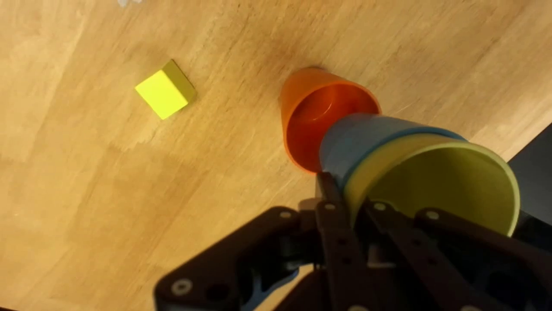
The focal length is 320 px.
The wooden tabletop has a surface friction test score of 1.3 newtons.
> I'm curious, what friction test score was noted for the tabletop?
1.3 newtons
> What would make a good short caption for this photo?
Robot gripper at work on a tabletop
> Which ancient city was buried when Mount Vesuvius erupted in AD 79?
Pompeii was buried by the eruption of Mount Vesuvius.
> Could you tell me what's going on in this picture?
A black gripper is at some colourful cups lying on a wooden surface, with a small block nearby.
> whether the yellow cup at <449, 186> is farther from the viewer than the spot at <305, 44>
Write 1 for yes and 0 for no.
0
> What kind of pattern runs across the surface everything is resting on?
Wood grain
